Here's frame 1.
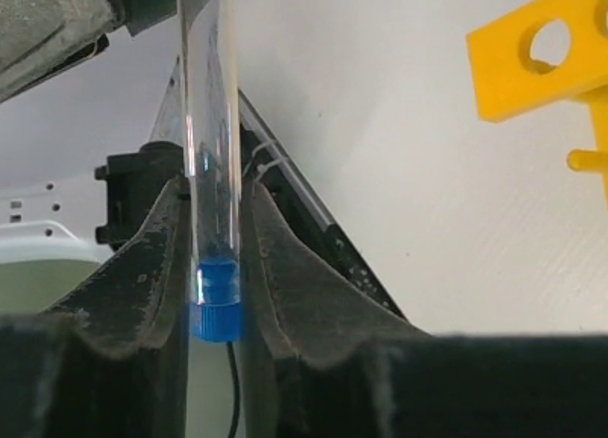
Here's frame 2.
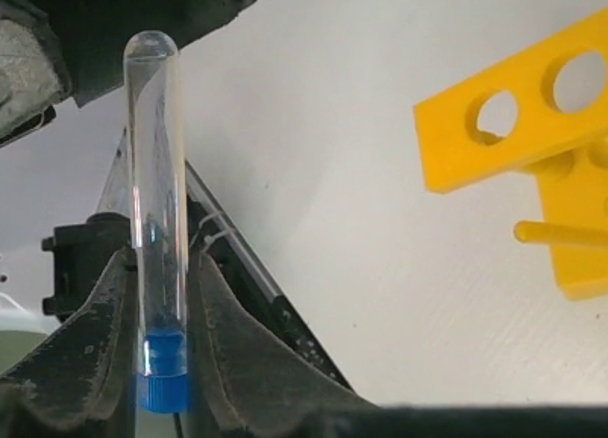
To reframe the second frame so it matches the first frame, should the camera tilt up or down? Down.
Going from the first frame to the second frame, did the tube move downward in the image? Yes.
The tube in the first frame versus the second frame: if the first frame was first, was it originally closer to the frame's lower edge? No.
